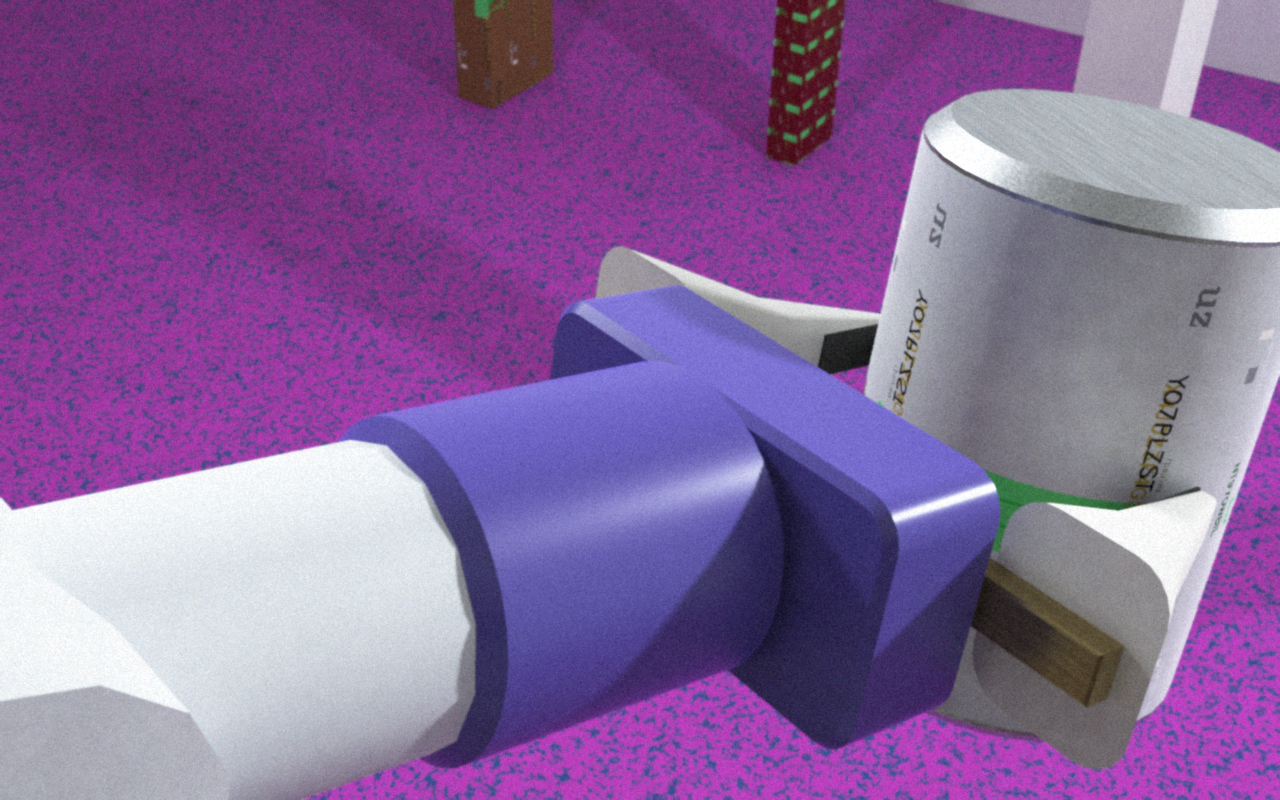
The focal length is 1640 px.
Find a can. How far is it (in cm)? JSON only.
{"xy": [1085, 318], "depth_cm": 27.5}
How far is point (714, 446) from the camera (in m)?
0.240
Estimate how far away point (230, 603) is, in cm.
19.5
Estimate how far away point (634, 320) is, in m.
0.276
